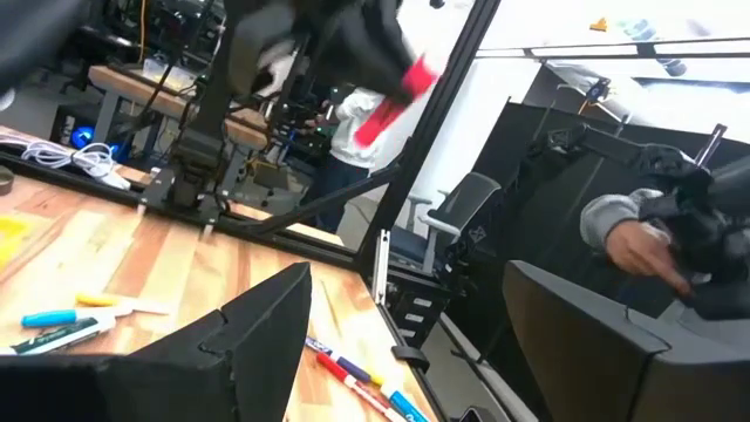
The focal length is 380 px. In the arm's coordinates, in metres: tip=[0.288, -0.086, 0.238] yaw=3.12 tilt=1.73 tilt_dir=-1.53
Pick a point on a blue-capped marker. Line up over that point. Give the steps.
Blue-capped marker: at (48, 318)
Going straight down, the gripper lands: below the image
Offset right in the image ≈ -0.246 m
Offset up in the image ≈ 0.218 m
Image right, in the arm's axes = (cos(yaw), sin(yaw)) = (cos(3.12), sin(3.12)) = (-1.000, 0.022)
Image up, in the arm's axes = (-sin(yaw), cos(yaw)) = (-0.022, -1.000)
Move = offset right × image right + offset up × image up = -0.246 × (-1.000, 0.022) + 0.218 × (-0.022, -1.000) = (0.241, -0.223) m
Target = tip + move = (0.288, -0.086) + (0.241, -0.223) = (0.529, -0.309) m
Length of the move = √(0.241² + (-0.223)²) = 0.328 m
Lined up before the move (within 0.02 m)? 0.328 ≥ 0.02, so no
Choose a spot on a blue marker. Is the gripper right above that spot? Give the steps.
Blue marker: at (400, 402)
Going straight down, the gripper lands: below the image
Offset right in the image ≈ 0.113 m
Offset up in the image ≈ 0.295 m
Image right, in the arm's axes = (cos(yaw), sin(yaw)) = (cos(3.12), sin(3.12)) = (-1.000, 0.022)
Image up, in the arm's axes = (-sin(yaw), cos(yaw)) = (-0.022, -1.000)
Move = offset right × image right + offset up × image up = 0.113 × (-1.000, 0.022) + 0.295 × (-0.022, -1.000) = (-0.119, -0.293) m
Target = tip + move = (0.288, -0.086) + (-0.119, -0.293) = (0.169, -0.379) m
Length of the move = √((-0.119)² + (-0.293)²) = 0.316 m
Lined up (within 0.02 m)? 0.316 ≥ 0.02, so no
